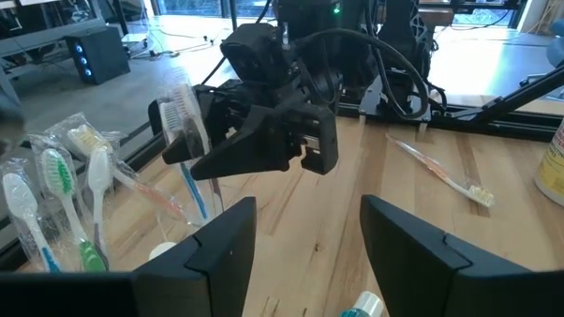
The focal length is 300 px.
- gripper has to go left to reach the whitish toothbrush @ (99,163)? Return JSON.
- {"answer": true}
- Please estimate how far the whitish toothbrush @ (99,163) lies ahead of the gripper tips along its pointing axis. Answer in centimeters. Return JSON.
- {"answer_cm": 10.5}
